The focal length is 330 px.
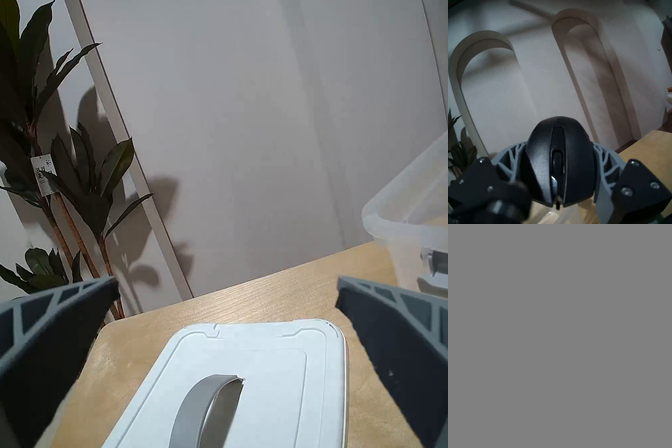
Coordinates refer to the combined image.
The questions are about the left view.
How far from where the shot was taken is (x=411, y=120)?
1.217 m

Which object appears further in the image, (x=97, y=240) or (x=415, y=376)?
(x=97, y=240)

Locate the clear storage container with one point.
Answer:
(436,195)

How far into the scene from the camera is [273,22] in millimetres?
1230

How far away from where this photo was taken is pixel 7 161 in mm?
916

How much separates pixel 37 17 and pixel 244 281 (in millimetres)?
1338

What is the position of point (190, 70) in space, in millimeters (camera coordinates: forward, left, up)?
(1287, 145, 632)

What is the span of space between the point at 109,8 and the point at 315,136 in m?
1.030

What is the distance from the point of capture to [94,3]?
3.881 ft

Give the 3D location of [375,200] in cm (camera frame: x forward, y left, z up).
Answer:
(23.9, -11.5, 1.7)

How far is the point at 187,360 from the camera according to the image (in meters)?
0.370

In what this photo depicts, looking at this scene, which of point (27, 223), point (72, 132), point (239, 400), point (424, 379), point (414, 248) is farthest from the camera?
point (27, 223)

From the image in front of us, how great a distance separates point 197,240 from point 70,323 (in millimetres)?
1458

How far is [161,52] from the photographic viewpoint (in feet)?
4.135

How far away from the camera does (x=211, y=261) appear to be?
157.5 cm

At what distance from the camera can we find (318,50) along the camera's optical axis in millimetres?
1115

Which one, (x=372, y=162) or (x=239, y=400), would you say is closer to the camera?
(x=239, y=400)

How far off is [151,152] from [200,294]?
72.8 centimetres
